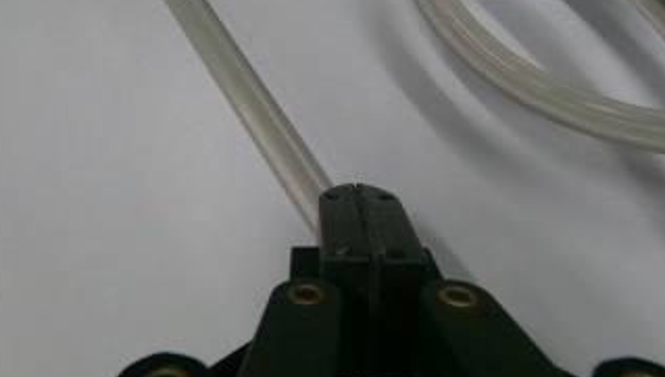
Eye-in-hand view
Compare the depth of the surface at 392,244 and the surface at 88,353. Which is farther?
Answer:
The surface at 88,353 is farther.
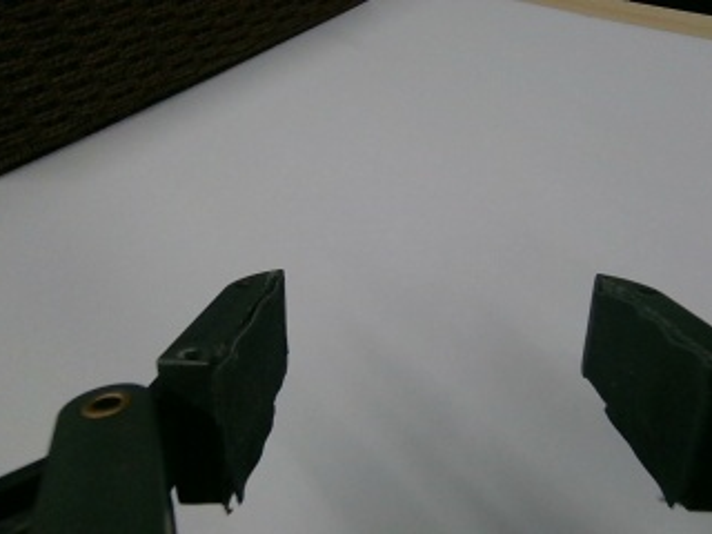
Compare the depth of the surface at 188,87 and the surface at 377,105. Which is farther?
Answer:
The surface at 188,87 is farther.
